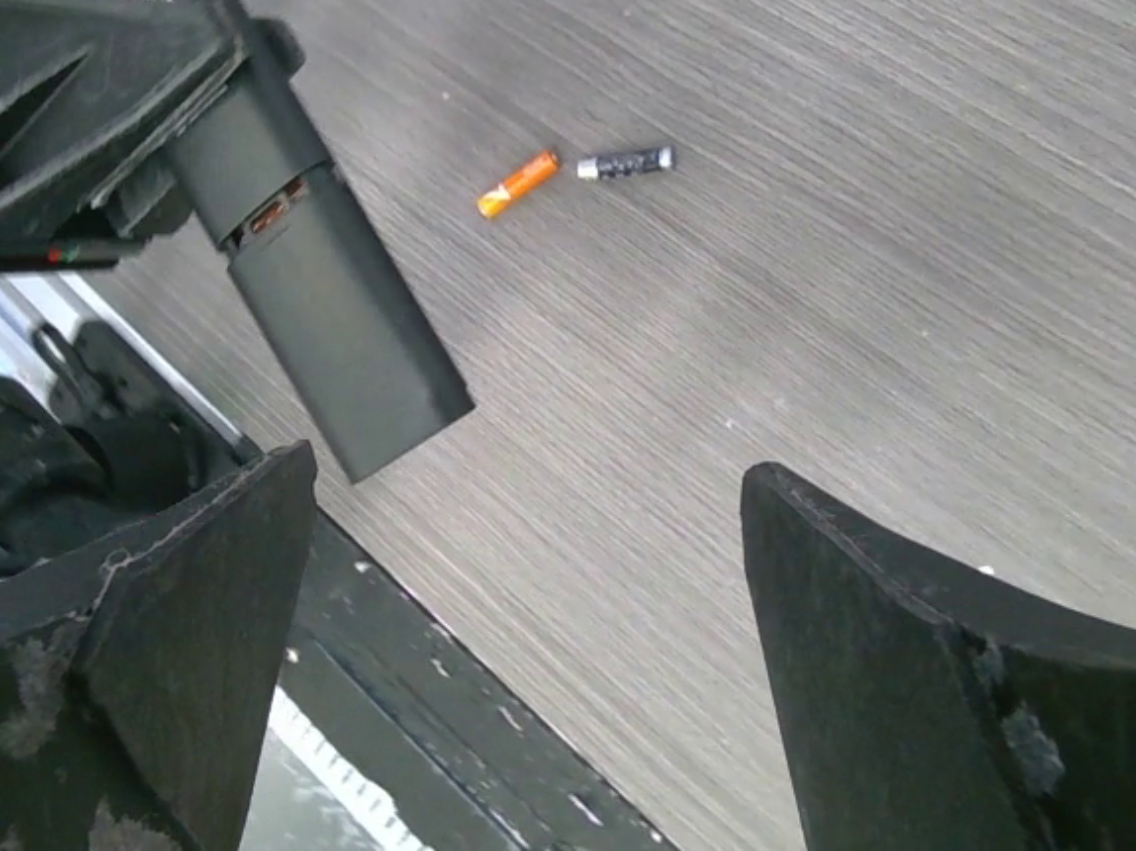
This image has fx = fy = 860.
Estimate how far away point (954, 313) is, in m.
0.331
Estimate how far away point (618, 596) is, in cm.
39.6
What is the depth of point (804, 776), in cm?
11.3
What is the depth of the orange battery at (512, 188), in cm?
39.8
